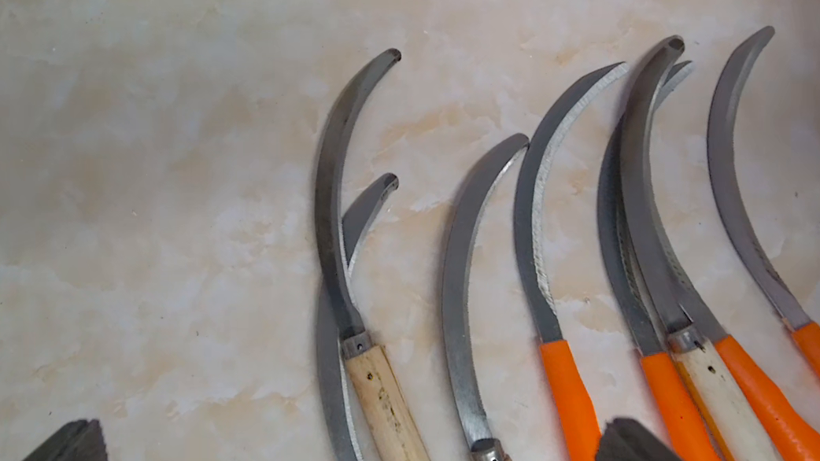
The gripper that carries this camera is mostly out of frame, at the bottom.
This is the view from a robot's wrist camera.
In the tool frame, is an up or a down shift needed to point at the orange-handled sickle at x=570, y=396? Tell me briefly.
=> Go down.
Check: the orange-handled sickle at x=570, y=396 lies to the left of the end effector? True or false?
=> False.
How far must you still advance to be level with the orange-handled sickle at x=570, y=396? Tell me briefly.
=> Estimated 13.0 cm.
